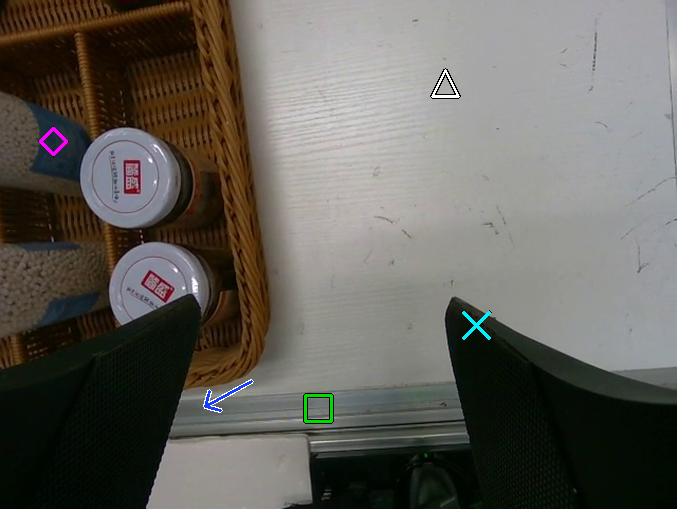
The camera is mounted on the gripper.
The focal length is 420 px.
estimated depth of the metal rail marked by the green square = 36 centimeters.
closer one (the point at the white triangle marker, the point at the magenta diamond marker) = The point at the magenta diamond marker.
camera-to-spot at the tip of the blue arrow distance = 37 centimeters.
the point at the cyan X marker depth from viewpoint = 12 centimeters.
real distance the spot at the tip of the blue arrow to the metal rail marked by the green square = 10 centimeters.
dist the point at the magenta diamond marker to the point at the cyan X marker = 29 centimeters.
